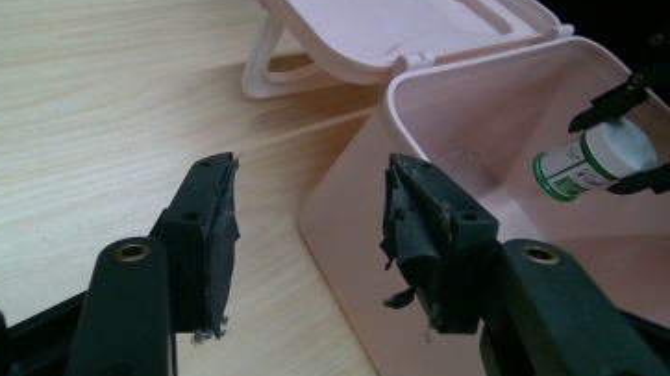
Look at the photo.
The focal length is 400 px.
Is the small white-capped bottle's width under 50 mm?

yes

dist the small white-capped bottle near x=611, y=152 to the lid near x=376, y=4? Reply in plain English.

That's roughly 179 mm.

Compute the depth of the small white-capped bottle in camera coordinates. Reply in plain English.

Roughly 243 mm.

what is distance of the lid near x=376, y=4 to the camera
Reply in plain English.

I'd say 293 mm.

